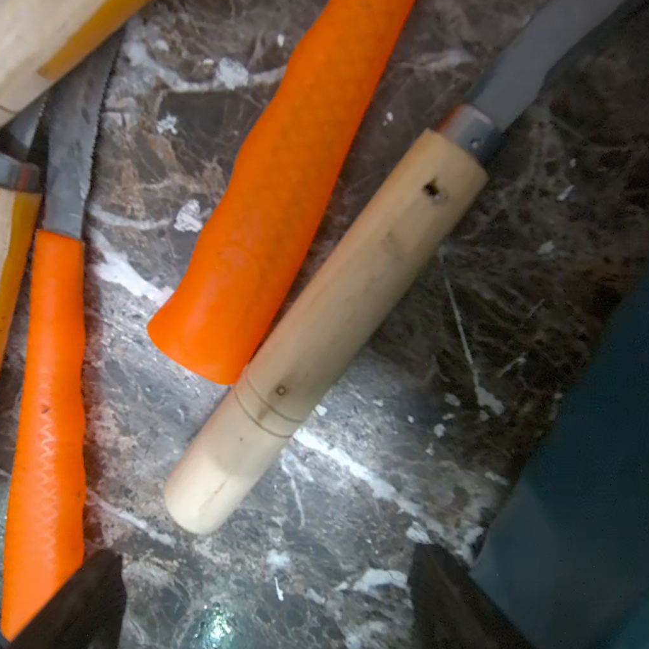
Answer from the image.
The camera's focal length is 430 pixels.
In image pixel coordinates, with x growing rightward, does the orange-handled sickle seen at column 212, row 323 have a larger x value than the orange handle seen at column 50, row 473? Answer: yes
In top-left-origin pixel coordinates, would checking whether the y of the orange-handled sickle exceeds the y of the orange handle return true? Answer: no
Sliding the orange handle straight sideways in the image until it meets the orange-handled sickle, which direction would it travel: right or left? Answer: right
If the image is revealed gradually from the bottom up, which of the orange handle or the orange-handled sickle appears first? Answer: the orange handle
